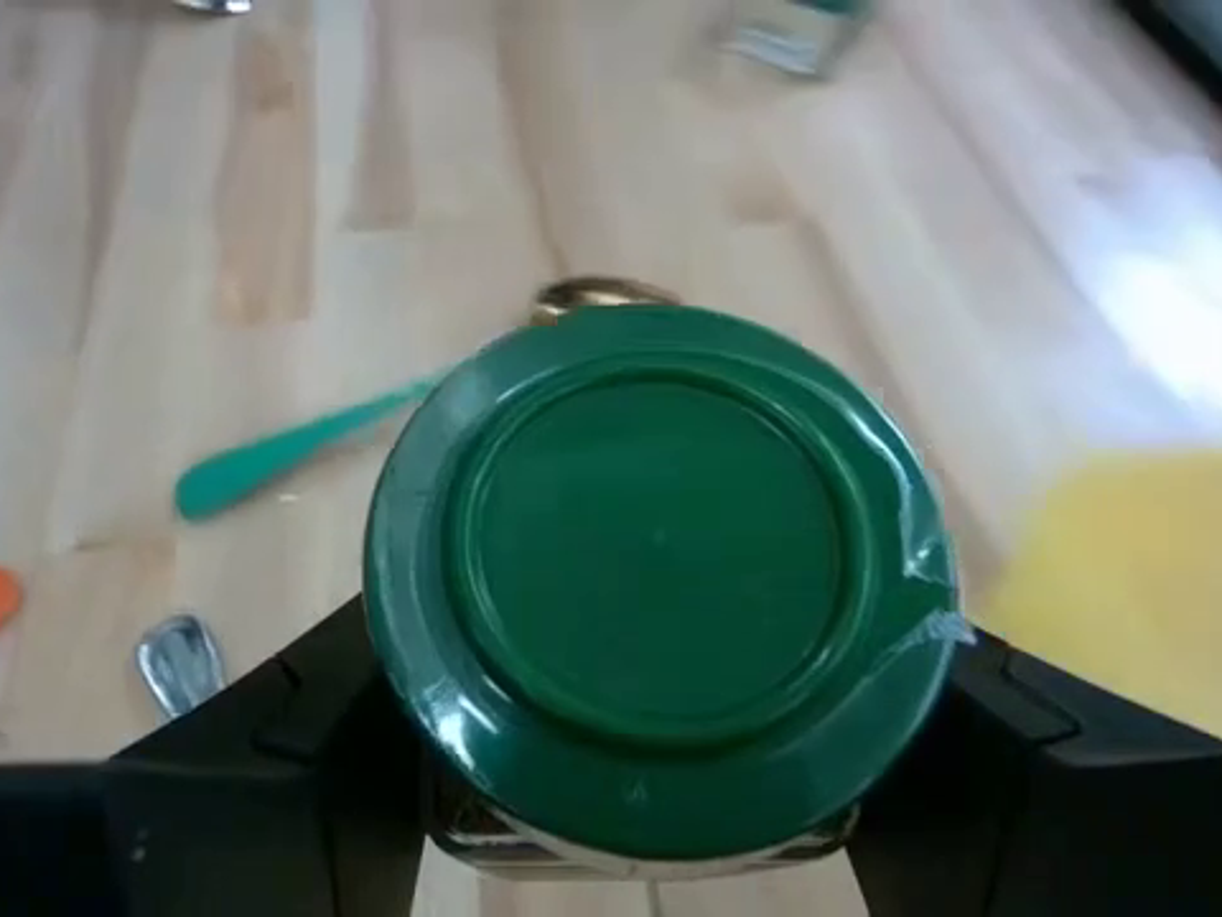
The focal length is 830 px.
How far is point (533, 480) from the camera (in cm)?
6.7
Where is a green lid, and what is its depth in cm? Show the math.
Position in the image: (663, 564)
Edges: (367, 582), (953, 582)
Size in pixels = 953 - 367 = 586 px
Real size ≈ 4.6 cm
Depth = focal length × real size / size in pixels = 830 × 4.6 / 586 = 6.5 cm
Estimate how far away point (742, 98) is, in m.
0.41
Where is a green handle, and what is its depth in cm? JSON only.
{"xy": [227, 475], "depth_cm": 27.8}
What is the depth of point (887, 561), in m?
0.07
